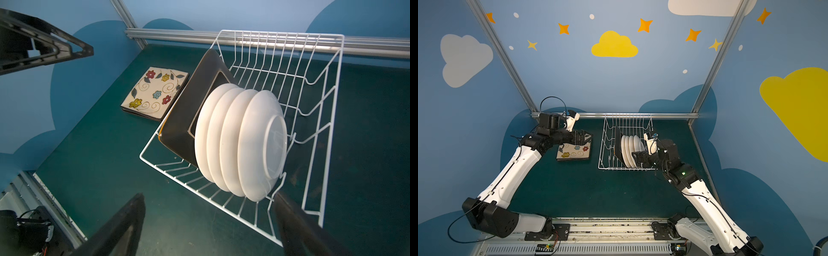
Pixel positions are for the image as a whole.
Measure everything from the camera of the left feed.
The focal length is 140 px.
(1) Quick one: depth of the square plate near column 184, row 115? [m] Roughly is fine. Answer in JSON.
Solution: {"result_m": 0.24}
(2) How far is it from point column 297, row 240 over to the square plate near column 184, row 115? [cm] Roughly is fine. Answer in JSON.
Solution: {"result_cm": 19}
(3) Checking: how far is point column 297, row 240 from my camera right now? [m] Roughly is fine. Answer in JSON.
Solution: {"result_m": 0.07}
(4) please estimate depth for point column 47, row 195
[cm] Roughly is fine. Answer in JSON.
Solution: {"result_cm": 46}
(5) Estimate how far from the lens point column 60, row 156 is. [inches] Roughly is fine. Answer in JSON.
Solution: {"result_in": 21}
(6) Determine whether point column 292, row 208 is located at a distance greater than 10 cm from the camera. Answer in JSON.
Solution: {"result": false}
